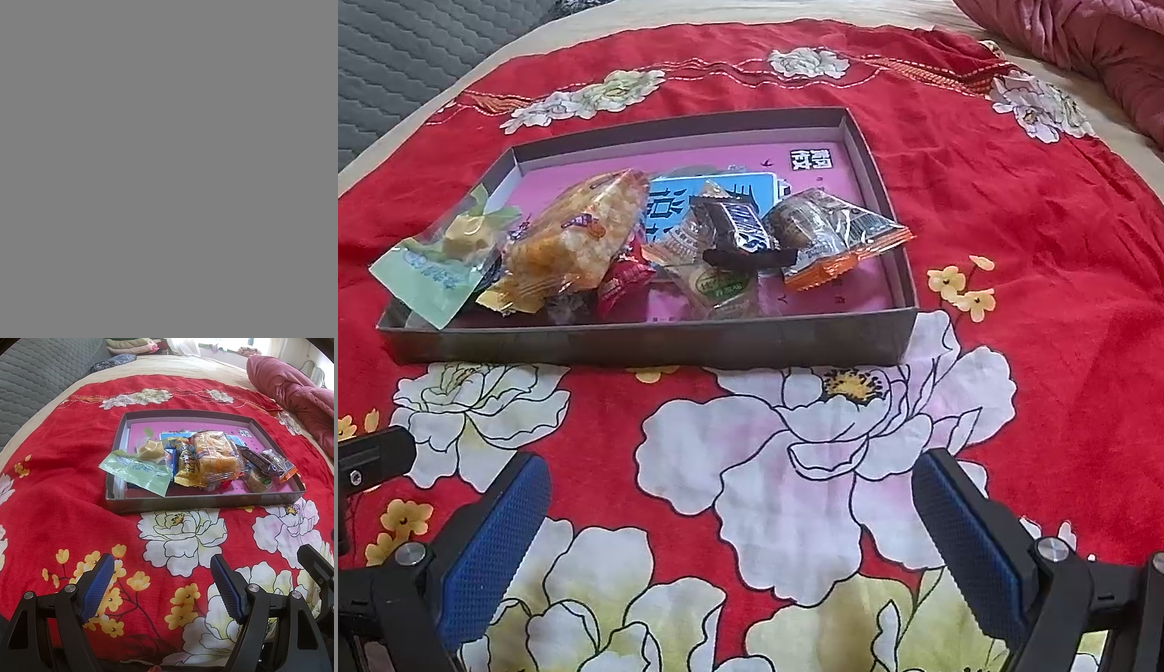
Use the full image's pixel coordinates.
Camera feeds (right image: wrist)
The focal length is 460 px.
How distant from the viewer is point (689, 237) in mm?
244

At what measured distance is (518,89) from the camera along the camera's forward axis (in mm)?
524

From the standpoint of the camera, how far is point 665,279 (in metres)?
0.25

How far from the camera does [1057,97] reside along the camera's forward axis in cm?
37.8

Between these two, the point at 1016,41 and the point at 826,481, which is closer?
the point at 826,481

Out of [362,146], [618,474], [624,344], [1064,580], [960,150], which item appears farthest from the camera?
[362,146]

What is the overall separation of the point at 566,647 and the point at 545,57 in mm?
769

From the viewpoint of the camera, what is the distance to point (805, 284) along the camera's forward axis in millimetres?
209

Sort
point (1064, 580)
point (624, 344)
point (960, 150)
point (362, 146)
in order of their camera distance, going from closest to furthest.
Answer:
point (1064, 580)
point (624, 344)
point (960, 150)
point (362, 146)

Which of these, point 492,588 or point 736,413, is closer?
point 492,588

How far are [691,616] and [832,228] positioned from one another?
0.583 feet

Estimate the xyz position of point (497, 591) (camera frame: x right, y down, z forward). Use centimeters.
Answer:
(-5.2, 5.3, 7.4)

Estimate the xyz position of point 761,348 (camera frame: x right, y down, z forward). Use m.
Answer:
(0.004, 0.005, 0.203)

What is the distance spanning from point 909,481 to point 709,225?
0.505 ft

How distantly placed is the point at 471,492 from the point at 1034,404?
0.835 ft

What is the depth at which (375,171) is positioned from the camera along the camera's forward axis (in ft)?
1.39

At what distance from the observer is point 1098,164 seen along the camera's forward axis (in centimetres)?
32.6

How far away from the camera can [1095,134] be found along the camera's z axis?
365mm

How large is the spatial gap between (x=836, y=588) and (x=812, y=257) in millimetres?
140

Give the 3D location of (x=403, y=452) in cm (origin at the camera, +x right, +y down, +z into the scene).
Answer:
(-12.9, 4.5, 13.2)

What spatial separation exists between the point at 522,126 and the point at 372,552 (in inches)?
17.83

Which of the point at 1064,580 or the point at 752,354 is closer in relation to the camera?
the point at 1064,580

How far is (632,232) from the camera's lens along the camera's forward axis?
0.24 meters
